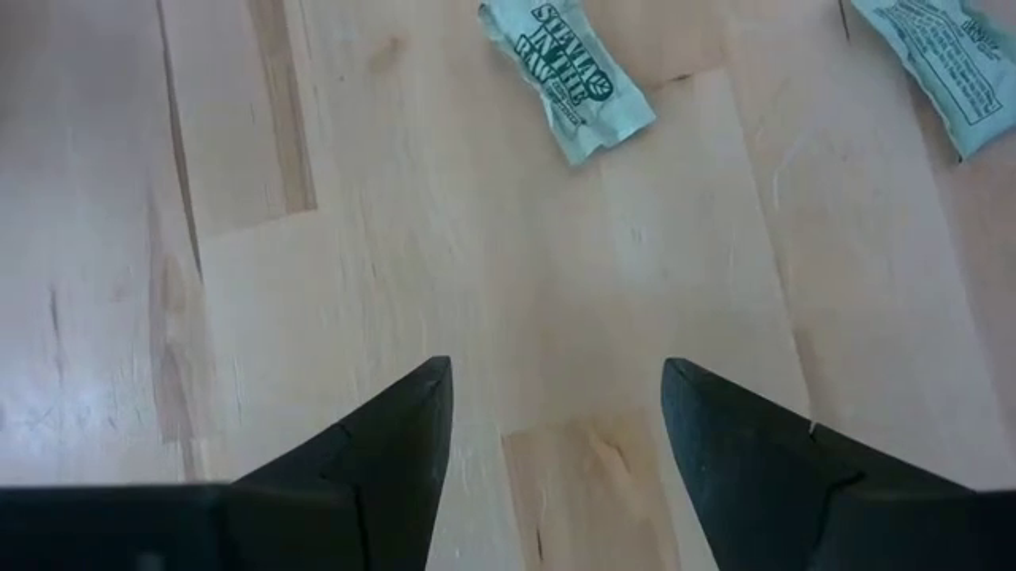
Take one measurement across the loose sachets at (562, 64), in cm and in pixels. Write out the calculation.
Physical size ~ 2.3 cm
Endpoints: (531, 84), (600, 40)
Apparent size = sqrt((600 - 531)**2 + (84 - 40)**2) = 82 px
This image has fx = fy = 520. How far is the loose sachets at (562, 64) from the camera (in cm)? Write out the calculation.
Depth = focal length * physical size / apparent size = 520 * 2.3 / 82 = 14.6 cm
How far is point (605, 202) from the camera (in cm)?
15.1
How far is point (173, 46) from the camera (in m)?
0.174
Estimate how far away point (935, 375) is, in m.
0.136
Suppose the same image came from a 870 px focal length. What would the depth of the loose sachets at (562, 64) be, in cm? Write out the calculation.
Depth = focal length * physical size / apparent size = 870 * 2.3 / 82 = 24.4 cm
